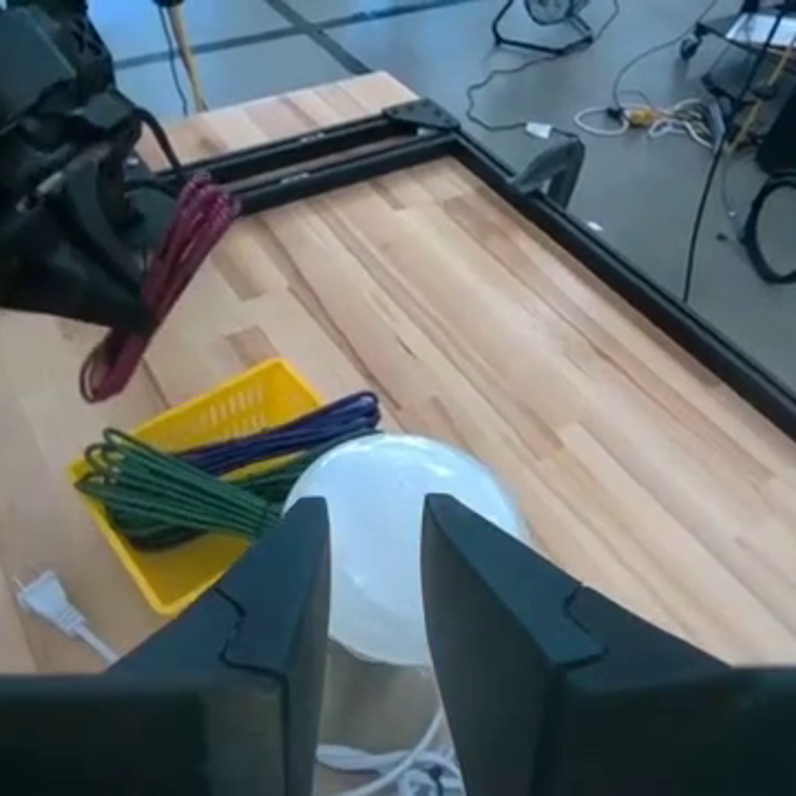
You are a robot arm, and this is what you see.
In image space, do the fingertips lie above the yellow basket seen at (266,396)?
No
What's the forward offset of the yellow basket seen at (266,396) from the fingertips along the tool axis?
0.356 m
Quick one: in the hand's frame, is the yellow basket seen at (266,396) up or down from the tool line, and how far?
0.111 m down
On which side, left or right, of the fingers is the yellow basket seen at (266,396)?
Left
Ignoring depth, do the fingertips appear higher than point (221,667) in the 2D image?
Yes
